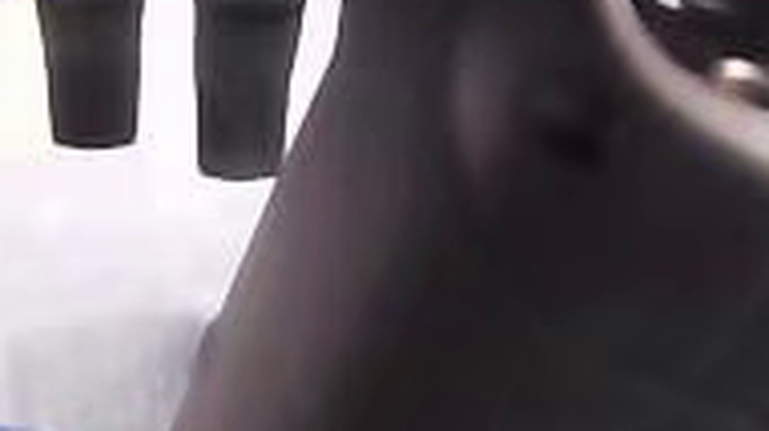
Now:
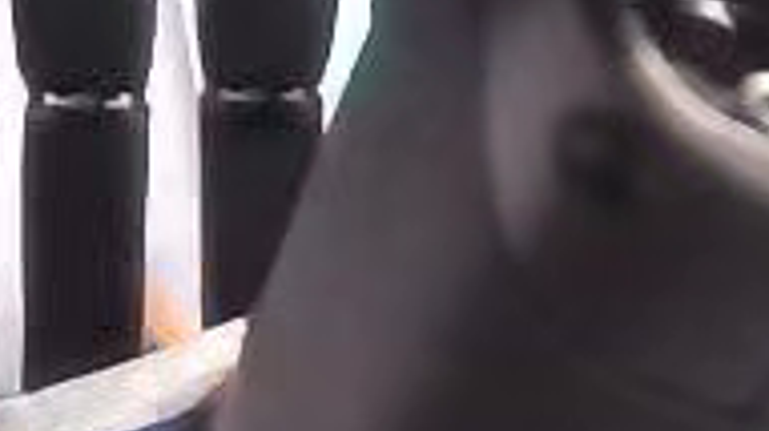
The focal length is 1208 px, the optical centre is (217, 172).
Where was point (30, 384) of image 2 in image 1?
moved
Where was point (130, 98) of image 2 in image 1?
out of view
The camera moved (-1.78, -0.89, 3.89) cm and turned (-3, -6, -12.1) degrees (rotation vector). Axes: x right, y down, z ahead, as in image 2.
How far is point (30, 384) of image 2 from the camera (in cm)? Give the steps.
Match in image 1: it moved, so can't triangulate
Depth by eye: about 6.2 cm
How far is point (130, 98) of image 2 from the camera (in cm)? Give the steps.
Match in image 1: out of view, so can't triangulate
Depth by eye: about 14.9 cm
